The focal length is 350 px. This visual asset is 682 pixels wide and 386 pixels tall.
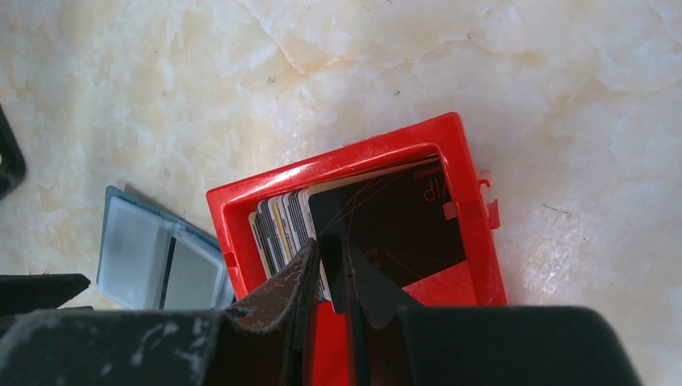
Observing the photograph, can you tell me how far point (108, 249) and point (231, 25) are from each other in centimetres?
21.8

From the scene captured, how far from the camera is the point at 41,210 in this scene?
14.41 inches

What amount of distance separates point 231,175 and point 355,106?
0.354ft

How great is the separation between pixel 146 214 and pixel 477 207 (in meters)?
0.259

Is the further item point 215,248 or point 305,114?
point 215,248

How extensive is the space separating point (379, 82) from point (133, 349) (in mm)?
197

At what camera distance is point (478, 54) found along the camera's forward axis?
0.602 ft

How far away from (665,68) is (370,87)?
0.138 m

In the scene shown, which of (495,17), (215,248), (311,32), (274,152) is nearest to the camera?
(495,17)

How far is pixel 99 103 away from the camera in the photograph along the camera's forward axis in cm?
30.7

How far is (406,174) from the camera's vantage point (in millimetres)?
145

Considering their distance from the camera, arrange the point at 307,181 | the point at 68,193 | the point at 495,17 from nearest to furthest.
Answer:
the point at 307,181 < the point at 495,17 < the point at 68,193

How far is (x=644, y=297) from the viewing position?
169mm

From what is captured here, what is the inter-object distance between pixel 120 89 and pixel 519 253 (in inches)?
12.84

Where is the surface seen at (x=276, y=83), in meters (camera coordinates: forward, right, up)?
(0.234, -0.043, 0.073)

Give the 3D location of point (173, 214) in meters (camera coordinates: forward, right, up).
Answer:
(0.289, -0.139, -0.017)

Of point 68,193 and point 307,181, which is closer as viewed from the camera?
point 307,181

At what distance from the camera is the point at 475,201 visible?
0.131 meters

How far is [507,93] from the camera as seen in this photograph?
181 mm

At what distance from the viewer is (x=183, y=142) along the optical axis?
0.898ft

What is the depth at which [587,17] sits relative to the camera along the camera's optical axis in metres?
0.163

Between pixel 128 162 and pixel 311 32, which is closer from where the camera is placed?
pixel 311 32

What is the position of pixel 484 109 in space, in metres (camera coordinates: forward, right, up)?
(0.186, 0.076, 0.044)
